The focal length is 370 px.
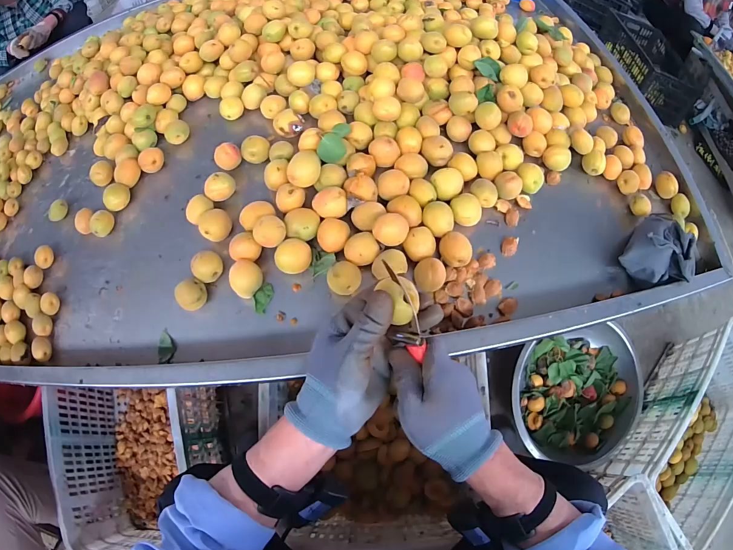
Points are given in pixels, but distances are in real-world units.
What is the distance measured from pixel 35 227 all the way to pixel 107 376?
41.2cm

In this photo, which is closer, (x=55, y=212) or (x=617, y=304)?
(x=617, y=304)

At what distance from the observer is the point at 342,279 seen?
1.469 ft

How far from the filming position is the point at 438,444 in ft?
0.952

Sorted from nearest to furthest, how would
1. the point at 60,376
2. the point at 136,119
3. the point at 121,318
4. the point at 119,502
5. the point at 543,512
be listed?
1. the point at 543,512
2. the point at 60,376
3. the point at 121,318
4. the point at 136,119
5. the point at 119,502

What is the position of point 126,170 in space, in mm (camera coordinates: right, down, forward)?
(-403, -175, 517)

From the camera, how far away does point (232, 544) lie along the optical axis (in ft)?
0.838

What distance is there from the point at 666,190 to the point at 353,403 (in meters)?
0.676

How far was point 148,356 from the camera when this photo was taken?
0.442 meters

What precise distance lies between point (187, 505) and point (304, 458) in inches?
4.92

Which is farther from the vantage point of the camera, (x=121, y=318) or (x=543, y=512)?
(x=121, y=318)

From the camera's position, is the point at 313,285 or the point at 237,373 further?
the point at 313,285

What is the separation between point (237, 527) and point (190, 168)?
1.742 ft

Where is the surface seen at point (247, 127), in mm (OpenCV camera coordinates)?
(-214, -265, 613)

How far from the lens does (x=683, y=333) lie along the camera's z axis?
0.864 meters

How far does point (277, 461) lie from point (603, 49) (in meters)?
1.047

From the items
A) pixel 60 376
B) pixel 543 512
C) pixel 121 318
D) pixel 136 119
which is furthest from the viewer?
pixel 136 119

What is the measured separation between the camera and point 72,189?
53.5 cm

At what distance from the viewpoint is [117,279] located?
18.93 inches

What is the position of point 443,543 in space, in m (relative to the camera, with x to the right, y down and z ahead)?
(0.128, 0.442, 0.489)

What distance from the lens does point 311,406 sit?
0.944 ft

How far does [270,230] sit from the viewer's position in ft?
1.508

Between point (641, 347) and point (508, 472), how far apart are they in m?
0.913
